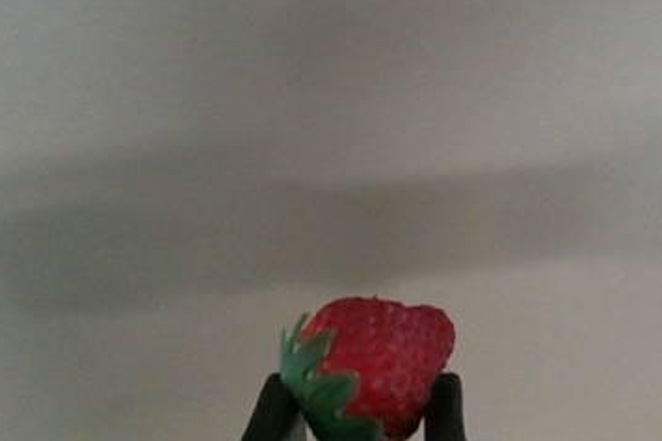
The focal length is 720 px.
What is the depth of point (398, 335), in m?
0.148
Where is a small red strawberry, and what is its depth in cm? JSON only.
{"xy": [361, 363], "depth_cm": 14.1}
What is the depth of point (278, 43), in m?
0.193
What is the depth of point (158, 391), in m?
0.258
